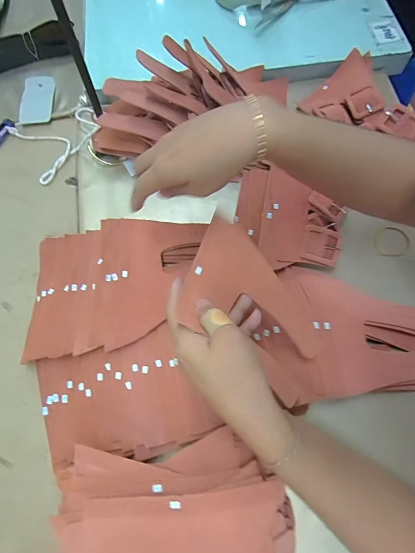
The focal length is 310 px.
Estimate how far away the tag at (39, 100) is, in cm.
52.3
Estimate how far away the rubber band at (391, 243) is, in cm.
41.8
